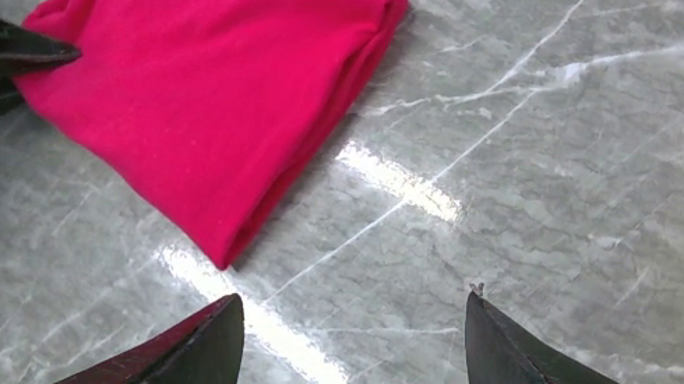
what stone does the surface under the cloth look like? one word marble
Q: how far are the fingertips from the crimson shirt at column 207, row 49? around 294 mm
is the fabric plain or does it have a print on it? the part in view looks plain, in one solid color.
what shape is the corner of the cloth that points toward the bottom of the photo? it comes to a pointed, roughly triangular tip.
